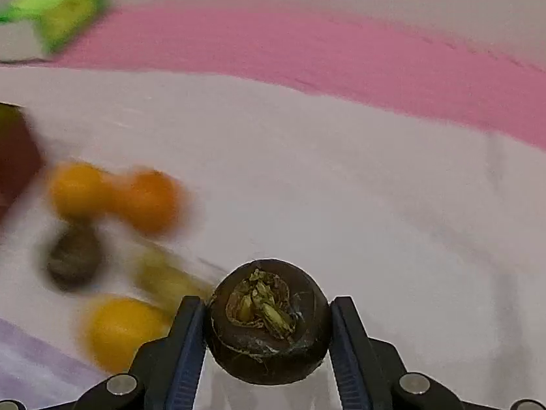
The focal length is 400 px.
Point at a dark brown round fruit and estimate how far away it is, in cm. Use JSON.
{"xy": [270, 315], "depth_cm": 10.8}
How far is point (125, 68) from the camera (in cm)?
35.8
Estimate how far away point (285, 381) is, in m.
0.107
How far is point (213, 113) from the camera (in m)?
0.301
